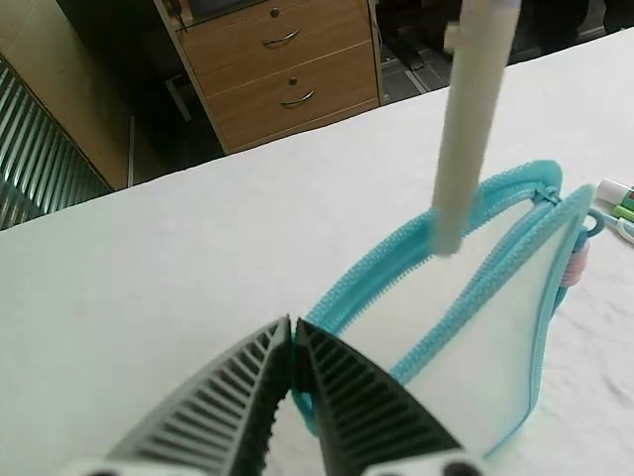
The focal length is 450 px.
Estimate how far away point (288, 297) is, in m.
0.469
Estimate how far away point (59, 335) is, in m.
0.509
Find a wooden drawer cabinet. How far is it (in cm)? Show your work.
Location: (283, 75)
Endpoints: (193, 77), (372, 22)
Apparent size = √((372 − 193)² + (77 − 22)²) = 187 px
Actual size ≈ 63.8 cm
Distance = focal length × actual size ÷ apparent size = 450 × 63.8 ÷ 187 = 153.5 cm
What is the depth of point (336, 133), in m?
0.629
